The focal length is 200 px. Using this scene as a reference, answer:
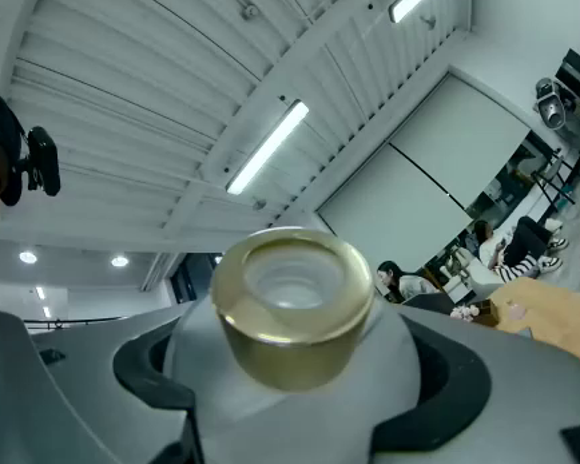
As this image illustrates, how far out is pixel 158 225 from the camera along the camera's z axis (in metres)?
2.320

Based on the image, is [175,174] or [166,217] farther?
[166,217]

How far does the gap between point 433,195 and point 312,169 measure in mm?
1927

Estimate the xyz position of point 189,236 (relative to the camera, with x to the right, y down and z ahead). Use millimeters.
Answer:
(-1378, 80, 2600)

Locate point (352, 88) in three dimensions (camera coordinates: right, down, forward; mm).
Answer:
(810, -1828, 2122)

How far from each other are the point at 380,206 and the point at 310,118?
1744 mm

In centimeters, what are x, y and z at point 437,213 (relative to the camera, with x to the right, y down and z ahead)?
(213.4, -21.5, 250.1)

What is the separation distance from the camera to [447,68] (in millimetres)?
2107

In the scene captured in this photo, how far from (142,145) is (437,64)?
428.3 centimetres

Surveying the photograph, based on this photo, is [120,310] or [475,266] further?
[120,310]

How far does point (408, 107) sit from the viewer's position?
249.6cm

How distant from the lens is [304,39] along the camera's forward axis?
1.291 m

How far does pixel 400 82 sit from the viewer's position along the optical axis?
2385mm

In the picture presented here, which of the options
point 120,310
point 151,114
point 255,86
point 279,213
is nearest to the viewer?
point 151,114

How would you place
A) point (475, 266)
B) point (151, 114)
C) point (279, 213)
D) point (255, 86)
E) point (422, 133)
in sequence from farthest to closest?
1. point (279, 213)
2. point (422, 133)
3. point (475, 266)
4. point (255, 86)
5. point (151, 114)

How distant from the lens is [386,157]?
2.926 m

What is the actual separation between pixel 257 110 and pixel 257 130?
1.074 ft

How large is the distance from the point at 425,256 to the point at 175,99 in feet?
11.519

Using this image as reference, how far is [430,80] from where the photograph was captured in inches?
87.52

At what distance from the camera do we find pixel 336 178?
3.174 metres

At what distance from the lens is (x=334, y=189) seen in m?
3.327

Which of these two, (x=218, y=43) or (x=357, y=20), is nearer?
(x=218, y=43)

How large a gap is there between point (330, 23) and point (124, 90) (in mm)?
1805
